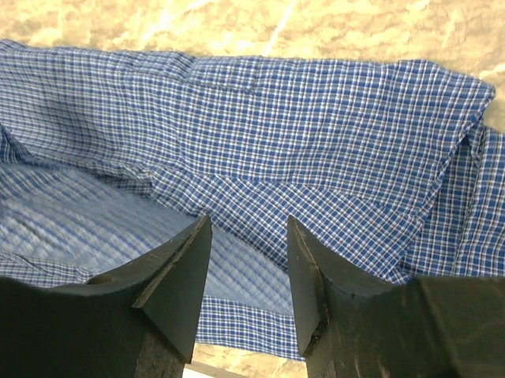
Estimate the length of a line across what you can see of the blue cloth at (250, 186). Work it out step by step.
Actual span: about 26.3 cm
Endpoints: (243, 347), (257, 56)
Apparent span = sqrt((257 - 243)^2 + (347 - 56)^2) = 291 px
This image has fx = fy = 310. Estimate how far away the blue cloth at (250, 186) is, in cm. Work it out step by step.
Distance = focal length * actual span / apparent span = 310 * 26.3 / 291 = 28.0 cm
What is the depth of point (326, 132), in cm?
23.3
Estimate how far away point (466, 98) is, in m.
0.202
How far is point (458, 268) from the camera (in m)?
0.229
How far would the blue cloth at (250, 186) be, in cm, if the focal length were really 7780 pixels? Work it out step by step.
Distance = focal length * actual span / apparent span = 7780 * 26.3 / 291 = 703.1 cm
